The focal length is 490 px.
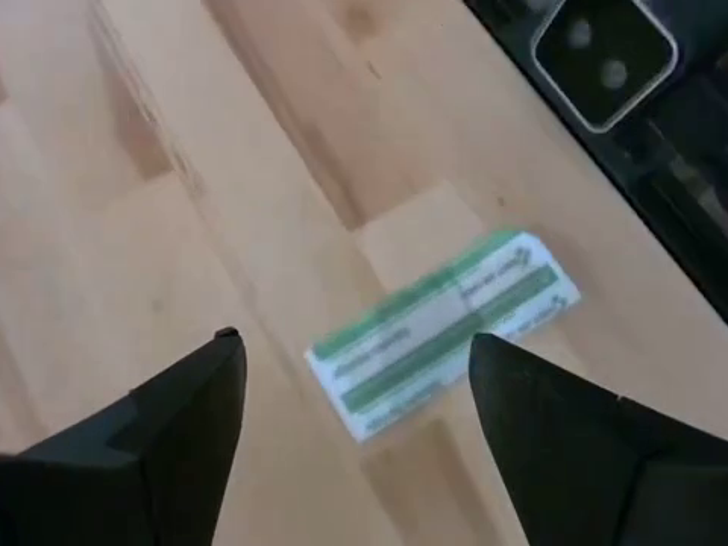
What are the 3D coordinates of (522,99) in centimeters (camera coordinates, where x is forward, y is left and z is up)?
(19.9, -6.2, 6.8)

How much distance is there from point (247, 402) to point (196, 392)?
93 millimetres

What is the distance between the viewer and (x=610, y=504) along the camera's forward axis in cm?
6.7

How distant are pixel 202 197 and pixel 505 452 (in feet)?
0.452

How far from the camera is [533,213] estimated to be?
0.610 ft

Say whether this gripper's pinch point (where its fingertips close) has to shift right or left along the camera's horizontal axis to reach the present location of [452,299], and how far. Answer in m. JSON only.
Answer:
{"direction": "right", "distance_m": 0.029}

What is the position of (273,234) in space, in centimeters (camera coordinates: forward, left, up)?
(17.8, 3.3, 1.4)

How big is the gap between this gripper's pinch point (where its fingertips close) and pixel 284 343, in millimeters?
64

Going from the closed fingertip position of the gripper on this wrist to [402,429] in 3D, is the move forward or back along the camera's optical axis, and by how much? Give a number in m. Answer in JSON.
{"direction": "forward", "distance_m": 0.052}

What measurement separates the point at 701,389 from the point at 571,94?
0.362 feet

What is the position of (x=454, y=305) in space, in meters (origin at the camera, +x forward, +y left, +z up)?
(0.174, -0.031, -0.011)

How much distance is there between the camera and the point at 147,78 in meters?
0.193

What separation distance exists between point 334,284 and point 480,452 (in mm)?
74

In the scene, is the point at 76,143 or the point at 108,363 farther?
the point at 76,143

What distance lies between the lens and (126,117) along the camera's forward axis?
0.188 meters

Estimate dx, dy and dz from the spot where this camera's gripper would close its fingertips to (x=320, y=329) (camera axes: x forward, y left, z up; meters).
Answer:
(0.059, 0.016, 0.000)

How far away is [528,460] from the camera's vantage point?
85mm

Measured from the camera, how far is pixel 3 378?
0.519ft

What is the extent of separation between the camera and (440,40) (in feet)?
0.672

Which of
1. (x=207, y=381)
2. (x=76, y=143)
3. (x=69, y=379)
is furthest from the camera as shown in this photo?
(x=76, y=143)

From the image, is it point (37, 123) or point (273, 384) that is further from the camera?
point (37, 123)

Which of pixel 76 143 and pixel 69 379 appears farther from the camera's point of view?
pixel 76 143

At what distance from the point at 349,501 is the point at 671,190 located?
0.516 ft

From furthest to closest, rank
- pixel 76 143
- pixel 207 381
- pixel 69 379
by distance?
pixel 76 143, pixel 69 379, pixel 207 381

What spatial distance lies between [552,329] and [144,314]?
0.142 metres

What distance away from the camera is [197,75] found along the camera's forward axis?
19.5 cm

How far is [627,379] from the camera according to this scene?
171mm
